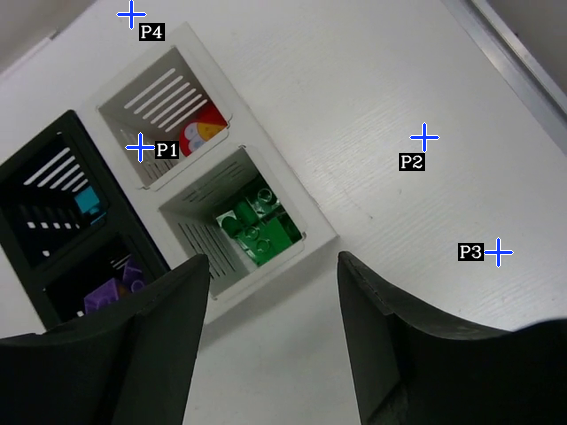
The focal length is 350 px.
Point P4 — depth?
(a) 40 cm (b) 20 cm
(a)
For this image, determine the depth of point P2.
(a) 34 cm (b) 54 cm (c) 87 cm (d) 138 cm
(a)
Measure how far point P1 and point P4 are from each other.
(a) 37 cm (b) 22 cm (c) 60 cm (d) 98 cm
(b)
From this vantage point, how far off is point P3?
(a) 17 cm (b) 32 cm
(b)
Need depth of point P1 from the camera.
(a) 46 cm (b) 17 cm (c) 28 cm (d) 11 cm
(c)
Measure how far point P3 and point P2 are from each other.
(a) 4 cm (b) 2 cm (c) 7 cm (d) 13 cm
(d)
